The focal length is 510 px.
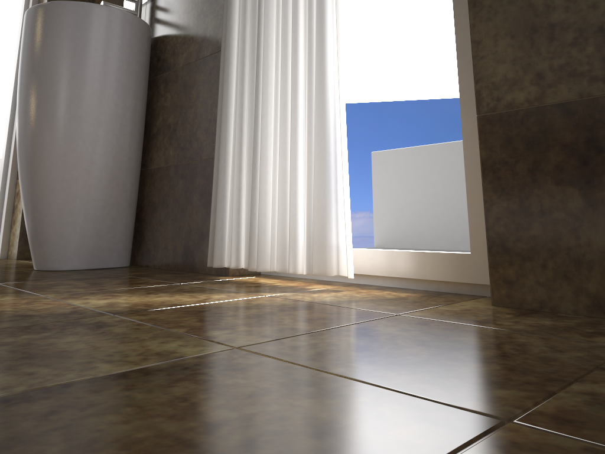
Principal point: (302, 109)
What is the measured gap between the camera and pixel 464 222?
3.72 m

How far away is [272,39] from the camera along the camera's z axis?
147 cm

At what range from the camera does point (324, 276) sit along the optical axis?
1.39 metres

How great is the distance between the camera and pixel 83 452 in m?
0.33

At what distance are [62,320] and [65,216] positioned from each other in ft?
3.18

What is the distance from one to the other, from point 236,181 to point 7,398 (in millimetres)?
1004

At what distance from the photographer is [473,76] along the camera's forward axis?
1.03 metres

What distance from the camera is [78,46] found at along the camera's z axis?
173 centimetres

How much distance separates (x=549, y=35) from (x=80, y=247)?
1.54 m

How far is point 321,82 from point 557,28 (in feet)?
1.77

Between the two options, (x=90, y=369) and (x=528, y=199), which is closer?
(x=90, y=369)

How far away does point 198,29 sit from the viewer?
1829 mm

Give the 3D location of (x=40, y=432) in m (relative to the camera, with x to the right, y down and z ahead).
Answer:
(-0.19, 0.23, 0.36)

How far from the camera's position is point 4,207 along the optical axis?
7.80 ft

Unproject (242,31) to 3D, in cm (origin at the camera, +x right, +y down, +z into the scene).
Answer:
(-18, -24, 154)

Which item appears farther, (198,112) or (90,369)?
(198,112)

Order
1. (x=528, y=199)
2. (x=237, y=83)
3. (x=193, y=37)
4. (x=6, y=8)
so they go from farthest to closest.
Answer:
(x=6, y=8)
(x=193, y=37)
(x=237, y=83)
(x=528, y=199)

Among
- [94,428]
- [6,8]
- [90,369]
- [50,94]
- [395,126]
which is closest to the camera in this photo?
[94,428]

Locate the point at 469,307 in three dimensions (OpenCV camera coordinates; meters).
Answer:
(0.30, 0.36, 0.92)

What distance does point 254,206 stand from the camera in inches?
53.8

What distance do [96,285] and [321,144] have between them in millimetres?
656

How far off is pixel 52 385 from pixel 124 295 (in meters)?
0.64

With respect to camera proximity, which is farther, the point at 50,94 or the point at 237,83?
the point at 50,94
